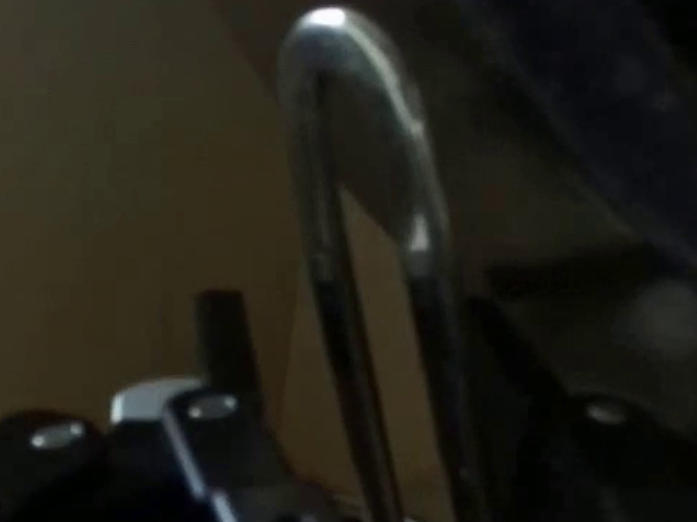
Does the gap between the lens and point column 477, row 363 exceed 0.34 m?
no
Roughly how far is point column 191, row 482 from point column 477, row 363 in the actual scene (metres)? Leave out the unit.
0.055
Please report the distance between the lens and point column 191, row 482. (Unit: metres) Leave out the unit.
0.110
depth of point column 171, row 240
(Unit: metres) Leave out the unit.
0.313
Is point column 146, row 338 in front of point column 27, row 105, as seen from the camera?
no
